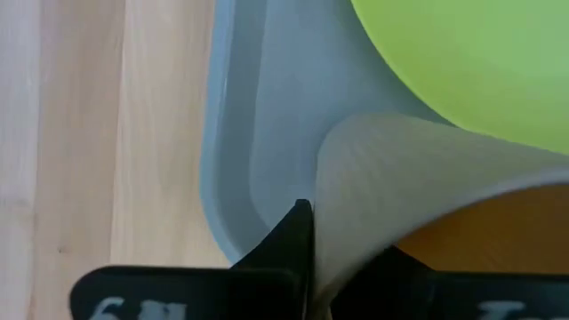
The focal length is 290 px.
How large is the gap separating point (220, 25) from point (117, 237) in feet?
0.449

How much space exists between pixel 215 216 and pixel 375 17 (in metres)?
0.122

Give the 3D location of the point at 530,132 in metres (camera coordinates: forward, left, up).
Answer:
(0.135, -0.115, 0.014)

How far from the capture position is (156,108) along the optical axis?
0.534 feet

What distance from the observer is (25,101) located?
0.541 feet

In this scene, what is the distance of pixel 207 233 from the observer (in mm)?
168

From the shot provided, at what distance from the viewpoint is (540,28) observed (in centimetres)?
14.6

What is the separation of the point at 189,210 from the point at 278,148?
0.063 m

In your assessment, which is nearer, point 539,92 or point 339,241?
point 339,241

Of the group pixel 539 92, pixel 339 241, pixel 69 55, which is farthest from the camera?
pixel 69 55

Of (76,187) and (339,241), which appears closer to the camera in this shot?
(339,241)

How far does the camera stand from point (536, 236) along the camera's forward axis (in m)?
0.090

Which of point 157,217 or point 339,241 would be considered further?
point 157,217

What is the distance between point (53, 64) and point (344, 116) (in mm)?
167

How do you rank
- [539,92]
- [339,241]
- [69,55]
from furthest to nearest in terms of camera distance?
[69,55]
[539,92]
[339,241]

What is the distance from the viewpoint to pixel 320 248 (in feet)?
0.231

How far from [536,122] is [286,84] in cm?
12.3

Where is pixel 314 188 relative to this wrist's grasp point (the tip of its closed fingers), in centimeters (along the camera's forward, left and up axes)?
(5.1, -0.5, 0.5)

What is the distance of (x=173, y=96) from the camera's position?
16.2 cm

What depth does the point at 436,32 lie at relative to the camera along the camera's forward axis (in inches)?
5.47

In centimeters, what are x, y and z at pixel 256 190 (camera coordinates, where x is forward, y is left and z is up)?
(16.0, 1.7, -1.5)

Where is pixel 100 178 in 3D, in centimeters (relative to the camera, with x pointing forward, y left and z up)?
(16.7, 10.9, -0.9)

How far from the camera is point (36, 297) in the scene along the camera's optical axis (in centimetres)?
17.4

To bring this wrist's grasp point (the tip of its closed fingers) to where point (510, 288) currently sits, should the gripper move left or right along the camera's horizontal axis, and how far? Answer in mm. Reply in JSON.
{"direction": "right", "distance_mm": 18}

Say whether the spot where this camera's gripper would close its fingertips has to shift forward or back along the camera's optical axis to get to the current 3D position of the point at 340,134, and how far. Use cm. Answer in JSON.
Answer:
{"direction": "forward", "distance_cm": 2.9}

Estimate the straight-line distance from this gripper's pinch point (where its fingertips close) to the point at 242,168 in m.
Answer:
0.057

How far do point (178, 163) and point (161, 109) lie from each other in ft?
0.104
